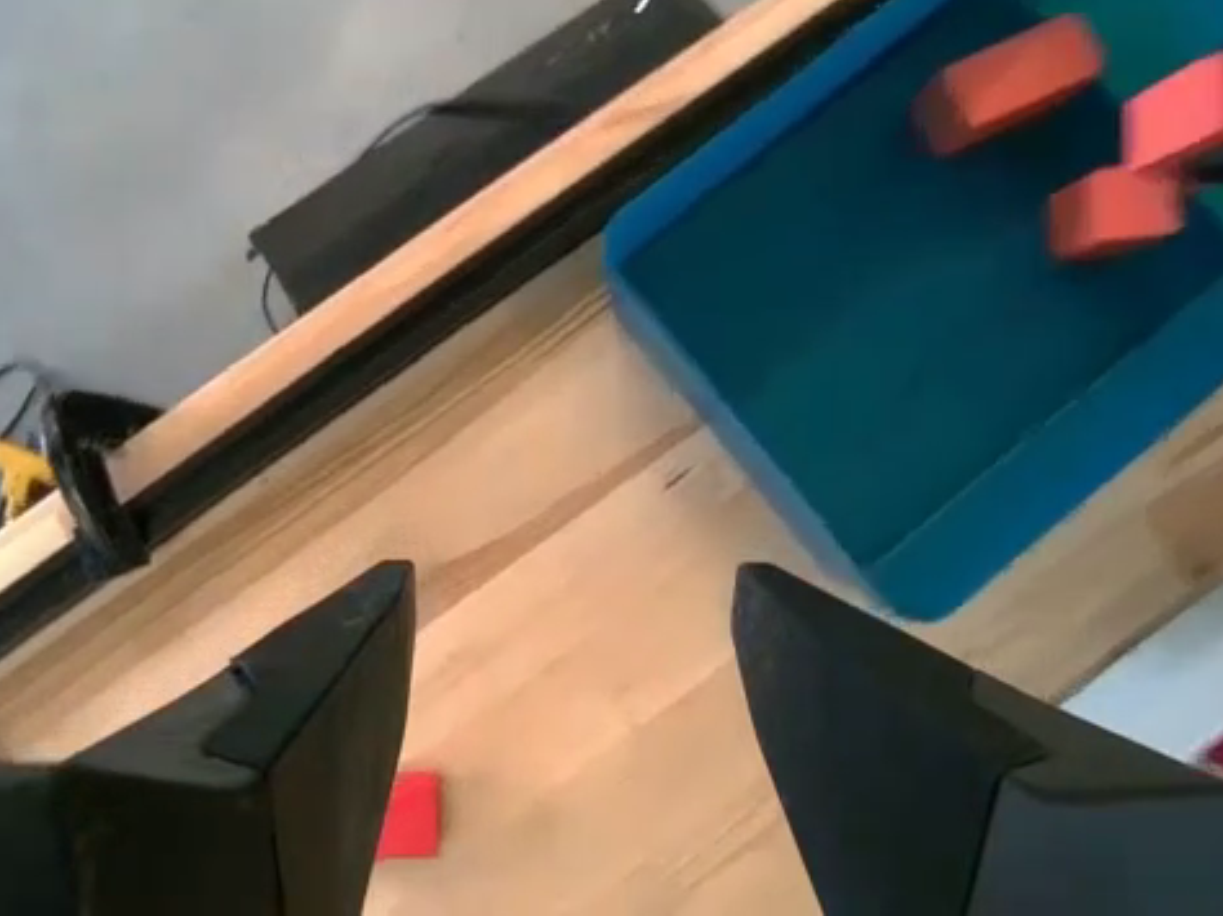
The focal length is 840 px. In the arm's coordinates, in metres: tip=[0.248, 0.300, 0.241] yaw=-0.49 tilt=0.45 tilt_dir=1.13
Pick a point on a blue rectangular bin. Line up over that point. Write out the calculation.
Blue rectangular bin: pixel (930, 375)
Where the gripper would land: (556, 565)
Error right in the picture ≈ 0.163 m
Error up in the picture ≈ 0.080 m
Picture right, in the arm's axes = (cos(yaw), sin(yaw)) = (cos(-0.49), sin(-0.49)) = (0.882, -0.471)
Picture up, in the arm's axes = (-sin(yaw), cos(yaw)) = (0.471, 0.882)
Move = error right × picture right + error up × picture up = 0.163 × (0.882, -0.471) + 0.080 × (0.471, 0.882) = (0.181, -0.006) m
Target = tip + move = (0.248, 0.300) + (0.181, -0.006) = (0.429, 0.294) m
Distance to move = √(0.181² + (-0.006)²) = 0.181 m
Already lined up (within 0.02 m)? 0.181 ≥ 0.02, so no
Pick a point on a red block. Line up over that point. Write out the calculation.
Red block: pixel (1118, 210)
Where the gripper would land: (556, 565)
Error right in the picture ≈ 0.230 m
Error up in the picture ≈ 0.141 m
Picture right, in the arm's axes = (cos(yaw), sin(yaw)) = (cos(-0.49), sin(-0.49)) = (0.882, -0.471)
Picture up, in the arm's axes = (-sin(yaw), cos(yaw)) = (0.471, 0.882)
Move = error right × picture right + error up × picture up = 0.230 × (0.882, -0.471) + 0.141 × (0.471, 0.882) = (0.269, 0.016) m
Target = tip + move = (0.248, 0.300) + (0.269, 0.016) = (0.517, 0.316) m
Distance to move = √(0.269² + 0.016²) = 0.269 m
Already lined up (within 0.02 m)? 0.269 ≥ 0.02, so no
